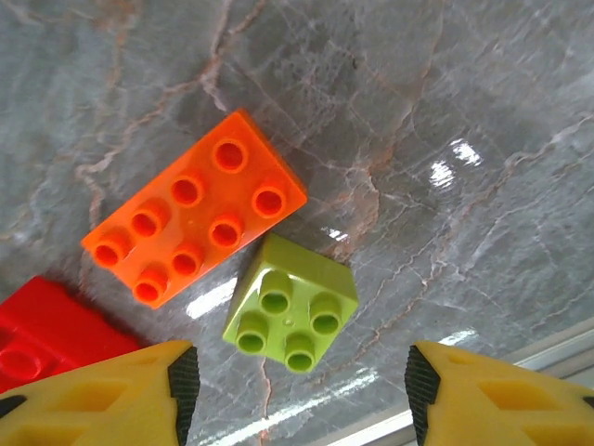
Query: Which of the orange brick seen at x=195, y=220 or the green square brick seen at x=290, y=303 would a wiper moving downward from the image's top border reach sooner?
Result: the orange brick
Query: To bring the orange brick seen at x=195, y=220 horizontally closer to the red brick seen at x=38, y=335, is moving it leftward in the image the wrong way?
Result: no
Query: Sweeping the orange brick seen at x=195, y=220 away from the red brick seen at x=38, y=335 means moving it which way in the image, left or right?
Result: right
